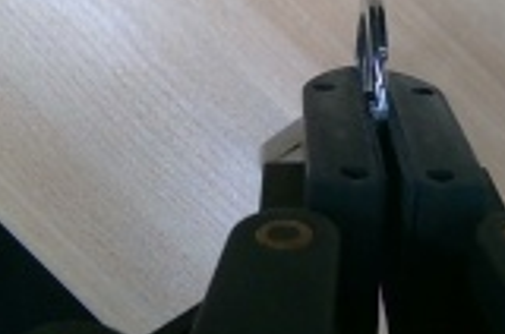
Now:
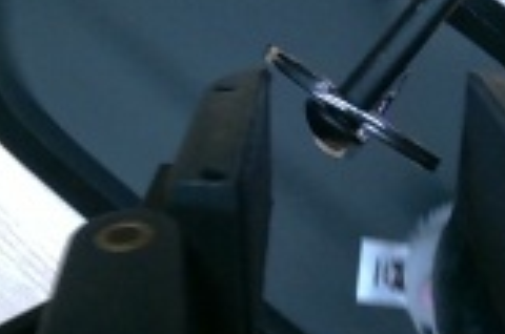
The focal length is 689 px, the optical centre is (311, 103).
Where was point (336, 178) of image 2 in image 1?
out of view
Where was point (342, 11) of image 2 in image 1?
out of view
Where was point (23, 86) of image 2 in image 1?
out of view
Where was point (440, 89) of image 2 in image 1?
out of view
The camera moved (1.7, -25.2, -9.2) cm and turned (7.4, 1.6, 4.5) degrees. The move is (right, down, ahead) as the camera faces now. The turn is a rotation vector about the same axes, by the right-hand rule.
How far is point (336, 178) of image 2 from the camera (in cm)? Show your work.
In image 1: out of view, so can't triangulate
Depth by eye: about 27.1 cm
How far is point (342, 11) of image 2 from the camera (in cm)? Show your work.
In image 1: out of view, so can't triangulate
Depth by eye: about 27.4 cm
